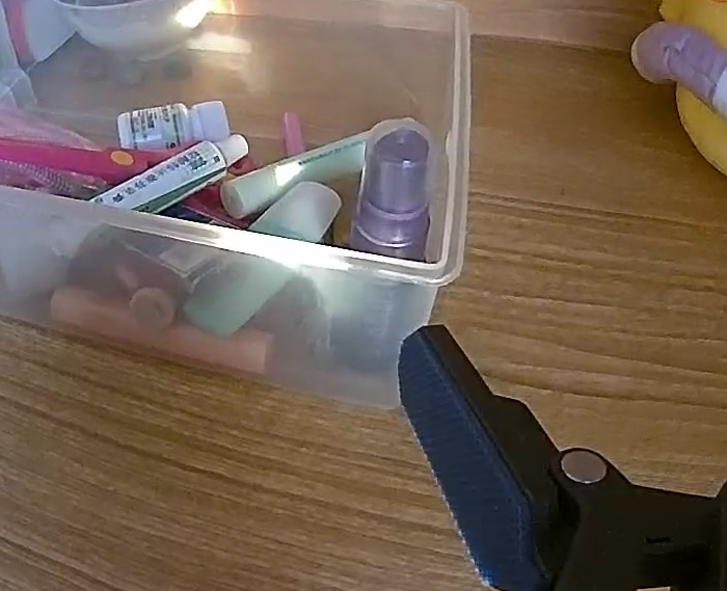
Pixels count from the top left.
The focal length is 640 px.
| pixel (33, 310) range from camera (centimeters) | 21.3 |
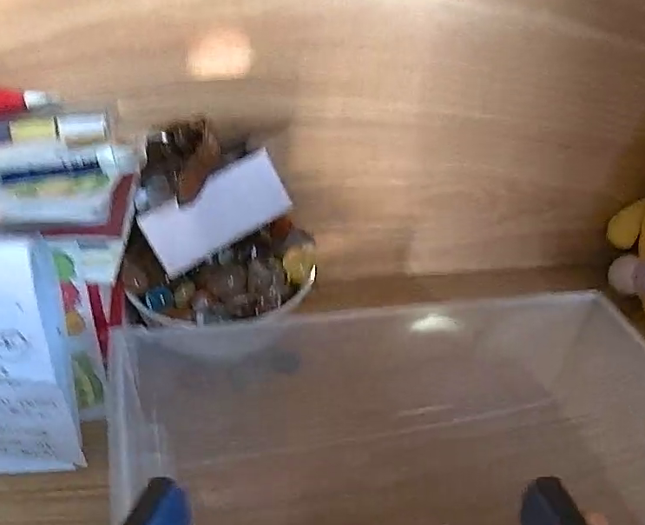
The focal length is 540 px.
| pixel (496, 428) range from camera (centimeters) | 27.9 |
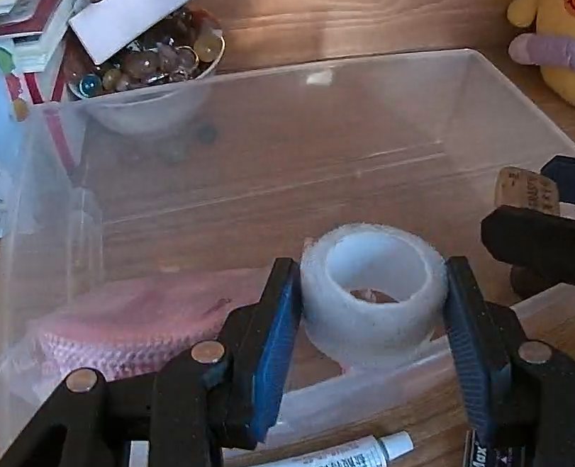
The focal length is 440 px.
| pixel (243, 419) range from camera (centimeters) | 7.3 |
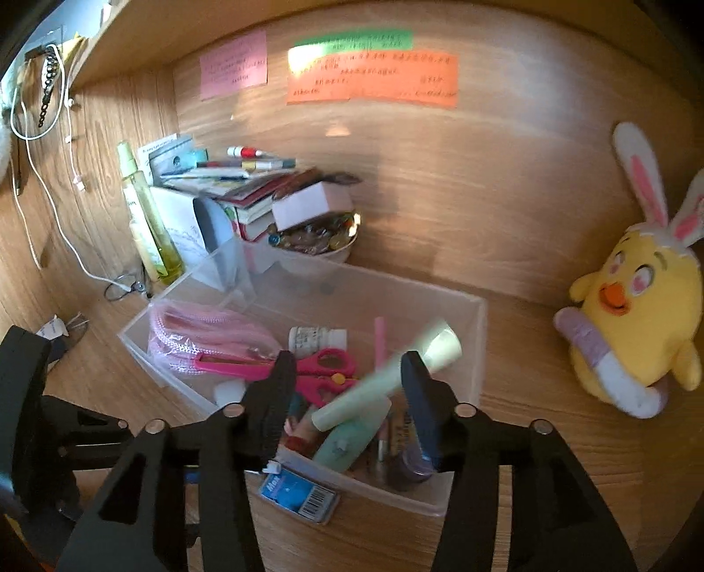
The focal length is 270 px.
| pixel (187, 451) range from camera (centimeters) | 6.1 |
